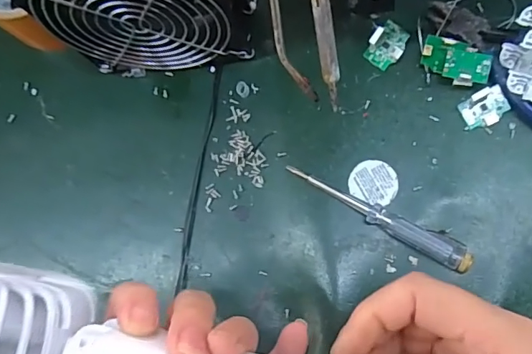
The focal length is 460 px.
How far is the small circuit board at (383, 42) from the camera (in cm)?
32.7
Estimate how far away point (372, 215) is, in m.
0.311
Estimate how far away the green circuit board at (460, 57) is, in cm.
31.8
